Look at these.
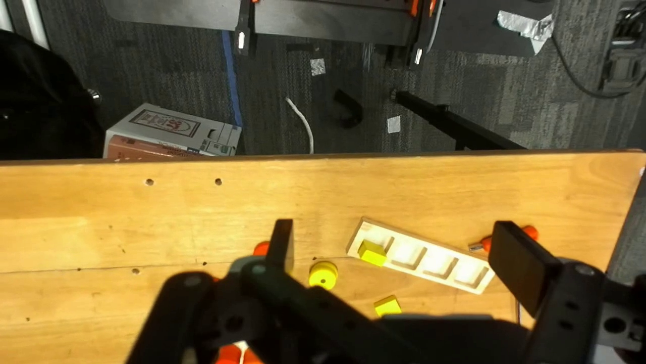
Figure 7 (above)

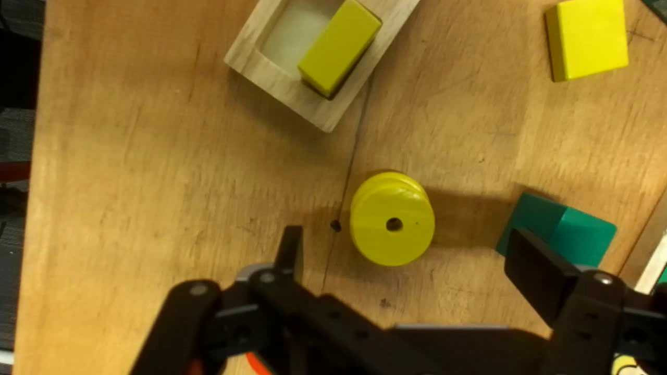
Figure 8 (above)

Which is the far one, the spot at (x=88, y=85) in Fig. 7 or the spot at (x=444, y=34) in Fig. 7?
spot at (x=88, y=85) in Fig. 7
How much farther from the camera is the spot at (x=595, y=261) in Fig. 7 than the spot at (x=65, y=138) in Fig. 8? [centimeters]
36.8
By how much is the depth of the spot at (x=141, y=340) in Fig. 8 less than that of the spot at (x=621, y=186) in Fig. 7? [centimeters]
30.1
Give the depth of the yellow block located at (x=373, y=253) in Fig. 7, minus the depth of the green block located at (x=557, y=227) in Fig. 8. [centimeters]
31.8
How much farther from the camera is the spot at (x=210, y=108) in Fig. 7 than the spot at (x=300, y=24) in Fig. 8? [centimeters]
108.7
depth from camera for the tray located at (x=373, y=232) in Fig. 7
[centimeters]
48.4
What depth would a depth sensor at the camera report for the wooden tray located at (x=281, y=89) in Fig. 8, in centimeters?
15.8
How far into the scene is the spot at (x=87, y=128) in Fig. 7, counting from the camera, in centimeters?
115.2
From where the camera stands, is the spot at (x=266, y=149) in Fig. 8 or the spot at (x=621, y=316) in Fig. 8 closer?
spot at (x=621, y=316) in Fig. 8
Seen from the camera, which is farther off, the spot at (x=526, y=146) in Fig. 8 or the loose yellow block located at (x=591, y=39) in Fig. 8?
spot at (x=526, y=146) in Fig. 8
